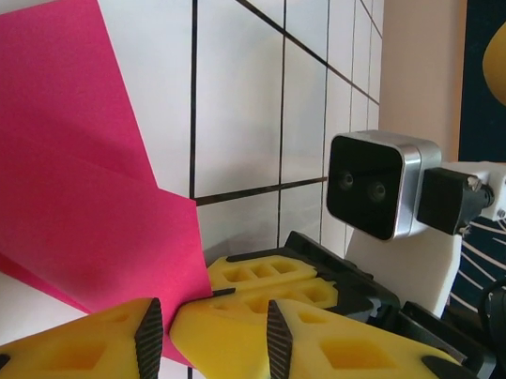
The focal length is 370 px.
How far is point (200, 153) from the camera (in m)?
0.165
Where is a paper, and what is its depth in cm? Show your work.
Location: (53, 197)
Edge pixels: (3, 15), (76, 307)
Span in the image = sqrt((76 - 3)**2 + (307 - 15)**2) = 301 px
True span ~ 8.2 cm
Depth = focal length * true span / span in the image = 370 * 8.2 / 301 = 10.1 cm
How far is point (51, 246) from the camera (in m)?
0.098
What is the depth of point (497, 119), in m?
0.565
